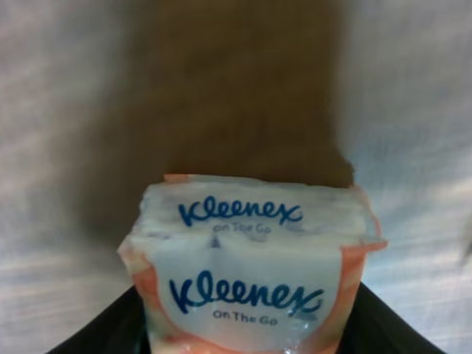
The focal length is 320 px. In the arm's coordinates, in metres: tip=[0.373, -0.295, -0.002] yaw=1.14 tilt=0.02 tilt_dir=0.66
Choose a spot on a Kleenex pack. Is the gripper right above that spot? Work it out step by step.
Kleenex pack: at (252, 275)
Going straight down, the gripper lands at: (239, 283)
Offset right in the picture ≈ 0.002 m
Offset up in the picture ≈ 0.026 m
Picture right, in the arm's axes = (cos(yaw), sin(yaw)) = (cos(1.14), sin(1.14)) = (0.418, 0.909)
Picture up, in the arm's axes = (-sin(yaw), cos(yaw)) = (-0.909, 0.418)
Move = offset right × picture right + offset up × picture up = 0.002 × (0.418, 0.909) + 0.026 × (-0.909, 0.418) = (-0.023, 0.013) m
Target = tip + move = (0.373, -0.295) + (-0.023, 0.013) = (0.350, -0.282) m
Distance to move = √((-0.023)² + 0.013²) = 0.026 m
Lined up (within 0.02 m)? 0.026 ≥ 0.02, so no
